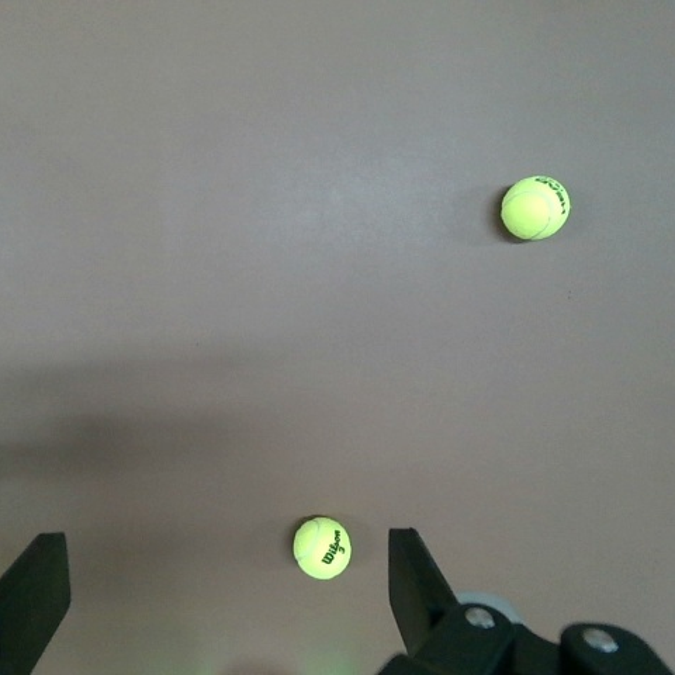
Width across the tennis ball at (322,549), please.
Answer:
65 millimeters
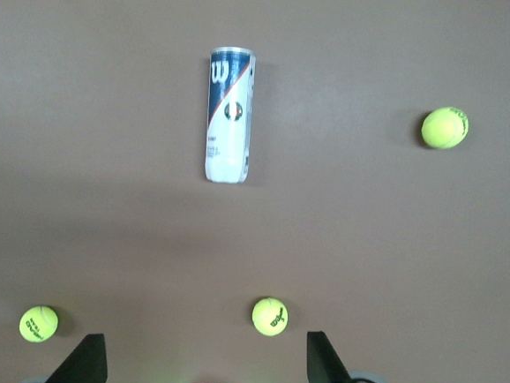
Width across the can, please.
Answer:
69 millimeters
